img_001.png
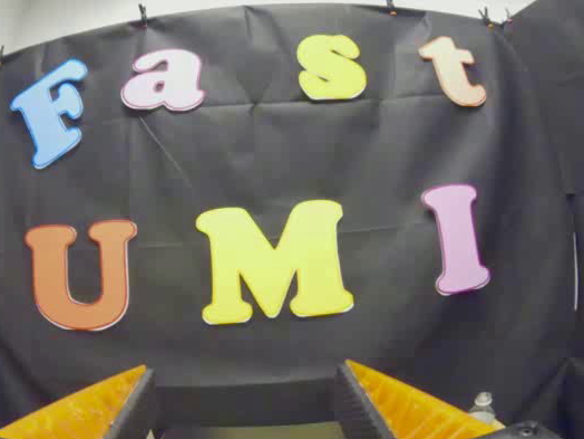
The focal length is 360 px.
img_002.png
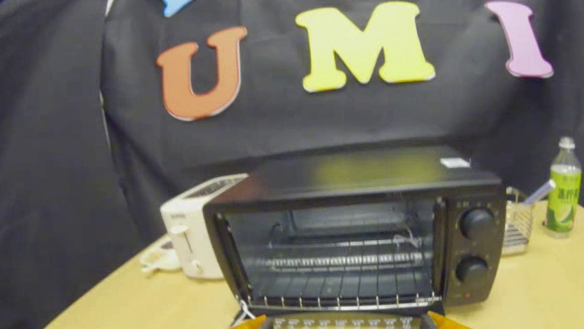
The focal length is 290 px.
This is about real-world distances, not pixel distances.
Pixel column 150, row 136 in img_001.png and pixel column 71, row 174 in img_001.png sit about 22.9 centimetres from each other.
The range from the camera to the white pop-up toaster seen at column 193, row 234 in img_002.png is 44.3 centimetres.
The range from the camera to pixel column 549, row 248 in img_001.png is 80.3 centimetres.
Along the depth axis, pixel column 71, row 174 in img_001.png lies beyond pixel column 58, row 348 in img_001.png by 11.4 centimetres.
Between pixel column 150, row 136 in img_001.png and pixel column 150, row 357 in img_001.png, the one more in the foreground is pixel column 150, row 357 in img_001.png.
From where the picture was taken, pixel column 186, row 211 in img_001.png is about 77.3 centimetres away.
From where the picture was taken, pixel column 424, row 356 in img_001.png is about 72.0 centimetres away.
